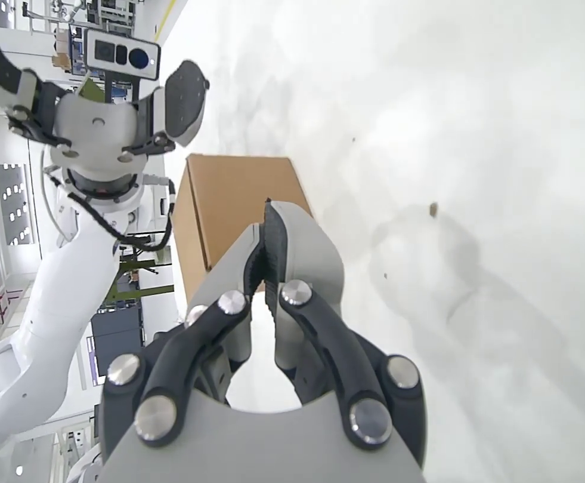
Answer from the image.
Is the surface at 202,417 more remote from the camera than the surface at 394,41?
no

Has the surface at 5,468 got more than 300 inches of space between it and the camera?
no

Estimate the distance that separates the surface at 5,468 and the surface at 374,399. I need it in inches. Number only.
254.7

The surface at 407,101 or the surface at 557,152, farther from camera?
surface at 407,101

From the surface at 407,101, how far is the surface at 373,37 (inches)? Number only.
1.6

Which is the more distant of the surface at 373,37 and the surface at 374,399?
surface at 373,37

